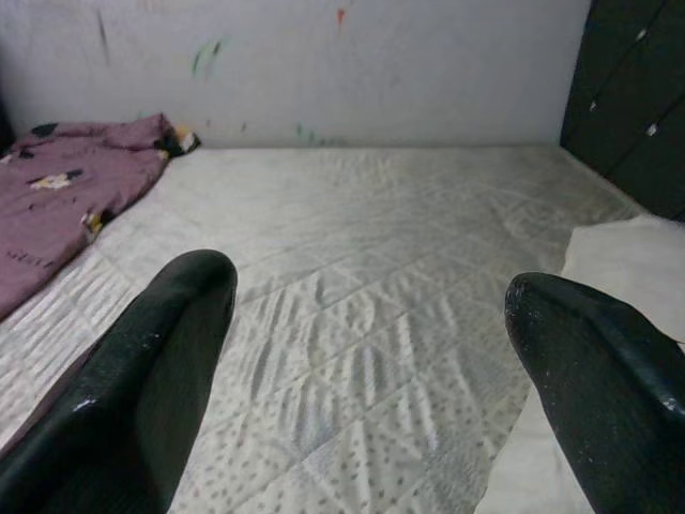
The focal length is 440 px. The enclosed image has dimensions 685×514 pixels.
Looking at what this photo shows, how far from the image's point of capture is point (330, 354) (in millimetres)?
624

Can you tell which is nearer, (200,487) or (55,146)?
(200,487)

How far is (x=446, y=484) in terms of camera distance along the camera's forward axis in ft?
1.498

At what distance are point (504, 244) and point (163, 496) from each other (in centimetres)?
89.6

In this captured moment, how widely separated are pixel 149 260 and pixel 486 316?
0.638 meters

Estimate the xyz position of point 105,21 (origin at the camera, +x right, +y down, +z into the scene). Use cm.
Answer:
(-72.2, -70.8, 131.0)

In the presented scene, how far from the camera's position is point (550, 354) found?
0.276 feet

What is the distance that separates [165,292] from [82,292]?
81.8cm

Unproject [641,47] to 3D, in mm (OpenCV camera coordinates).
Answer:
(680, -481, 1000)

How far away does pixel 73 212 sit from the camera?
983 millimetres

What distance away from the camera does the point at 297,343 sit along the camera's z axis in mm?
645

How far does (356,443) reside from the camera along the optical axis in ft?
1.641

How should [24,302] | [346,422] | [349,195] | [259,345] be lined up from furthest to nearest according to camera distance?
[349,195] → [24,302] → [259,345] → [346,422]

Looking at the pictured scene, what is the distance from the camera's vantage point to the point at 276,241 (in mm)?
909

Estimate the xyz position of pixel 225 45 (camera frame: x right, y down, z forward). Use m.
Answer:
(-0.367, -0.647, 1.329)

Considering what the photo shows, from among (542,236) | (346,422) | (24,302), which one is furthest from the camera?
(542,236)

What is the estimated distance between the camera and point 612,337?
0.068 meters

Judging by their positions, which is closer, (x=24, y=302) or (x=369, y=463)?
(x=369, y=463)

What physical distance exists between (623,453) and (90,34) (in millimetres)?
1663

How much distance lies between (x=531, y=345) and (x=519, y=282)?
0.57 inches

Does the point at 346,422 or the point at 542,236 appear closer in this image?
the point at 346,422

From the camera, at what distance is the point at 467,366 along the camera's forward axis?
0.600m

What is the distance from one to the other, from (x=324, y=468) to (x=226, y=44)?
1.273 meters
